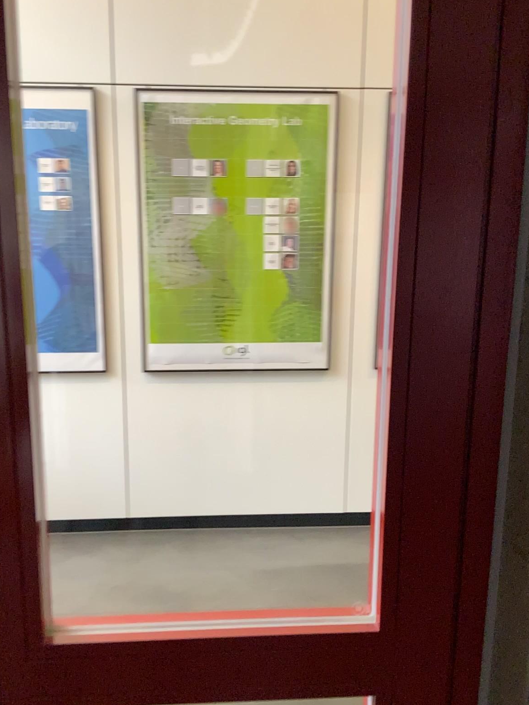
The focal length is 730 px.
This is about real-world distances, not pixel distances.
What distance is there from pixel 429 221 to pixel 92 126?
2780 millimetres

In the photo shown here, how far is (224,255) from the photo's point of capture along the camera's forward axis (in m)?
3.45

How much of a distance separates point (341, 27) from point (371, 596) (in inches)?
118

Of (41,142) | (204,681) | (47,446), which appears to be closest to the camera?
(204,681)

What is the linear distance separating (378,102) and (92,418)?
2.02m

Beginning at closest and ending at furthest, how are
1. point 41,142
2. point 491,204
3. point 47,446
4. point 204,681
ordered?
point 491,204
point 204,681
point 41,142
point 47,446

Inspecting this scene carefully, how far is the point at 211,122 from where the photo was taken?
10.9 ft

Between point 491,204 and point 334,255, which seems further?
point 334,255

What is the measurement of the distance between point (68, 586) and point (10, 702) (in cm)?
238

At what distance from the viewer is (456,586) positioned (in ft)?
2.94

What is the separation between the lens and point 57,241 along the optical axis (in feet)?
11.3

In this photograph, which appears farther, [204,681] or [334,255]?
[334,255]

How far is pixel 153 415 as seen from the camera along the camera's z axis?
3382mm

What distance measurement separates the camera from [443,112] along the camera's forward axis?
78 cm

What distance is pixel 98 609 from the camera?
2.81m

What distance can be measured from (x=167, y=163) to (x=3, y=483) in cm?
277

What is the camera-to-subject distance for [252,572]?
3.26 metres

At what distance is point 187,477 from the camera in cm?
365

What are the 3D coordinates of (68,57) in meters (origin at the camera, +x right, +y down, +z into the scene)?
(-0.88, -1.32, 3.26)

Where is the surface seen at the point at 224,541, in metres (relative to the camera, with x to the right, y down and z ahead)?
(-0.20, 0.94, 3.58)

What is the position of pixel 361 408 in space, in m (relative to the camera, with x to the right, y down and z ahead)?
(0.50, 0.29, 3.75)

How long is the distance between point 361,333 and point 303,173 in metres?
0.85
